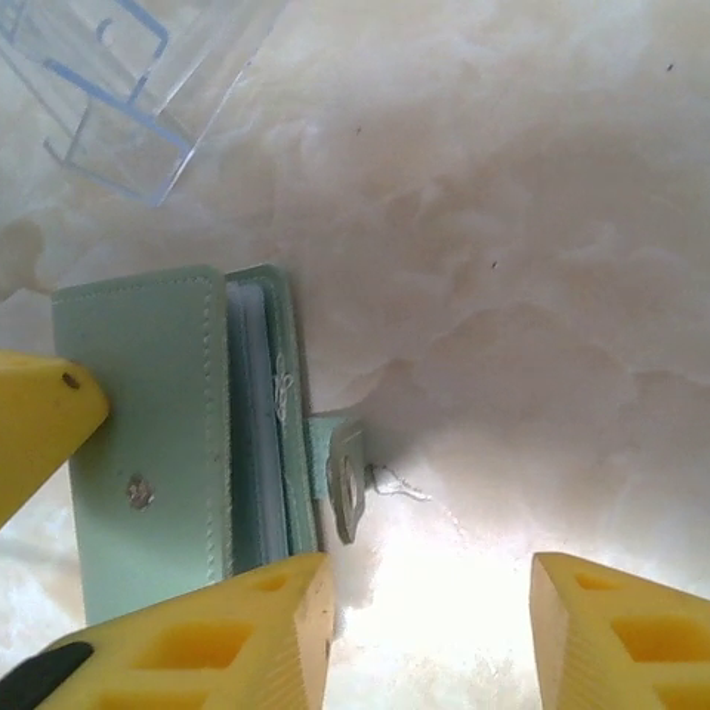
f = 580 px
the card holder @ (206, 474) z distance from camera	13.3cm
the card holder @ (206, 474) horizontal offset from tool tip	Left: 5.1cm
